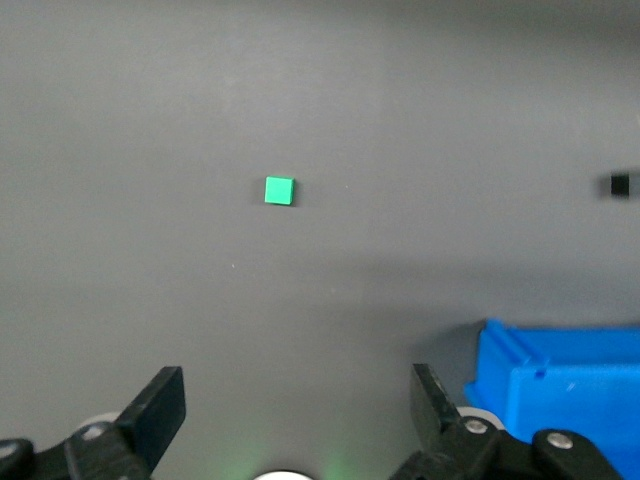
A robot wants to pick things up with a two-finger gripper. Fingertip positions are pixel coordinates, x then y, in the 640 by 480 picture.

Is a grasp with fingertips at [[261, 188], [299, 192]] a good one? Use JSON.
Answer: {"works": true}

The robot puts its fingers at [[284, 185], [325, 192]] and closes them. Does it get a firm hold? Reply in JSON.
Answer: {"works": false, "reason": "finger_hits_object"}

